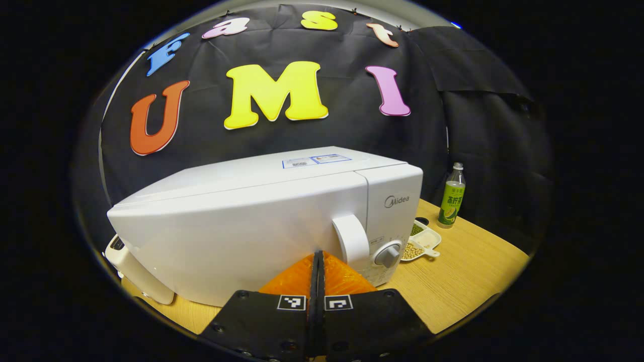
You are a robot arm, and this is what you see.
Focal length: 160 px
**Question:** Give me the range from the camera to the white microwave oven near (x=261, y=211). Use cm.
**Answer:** 10.4 cm.

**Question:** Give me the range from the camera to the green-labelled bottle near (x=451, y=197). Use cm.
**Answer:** 30.7 cm.

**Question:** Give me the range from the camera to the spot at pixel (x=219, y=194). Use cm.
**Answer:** 10.9 cm.

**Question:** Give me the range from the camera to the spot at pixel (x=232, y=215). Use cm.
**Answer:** 9.9 cm.

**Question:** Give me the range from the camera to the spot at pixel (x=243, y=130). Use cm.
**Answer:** 42.4 cm.

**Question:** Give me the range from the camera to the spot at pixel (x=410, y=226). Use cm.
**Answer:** 15.7 cm.

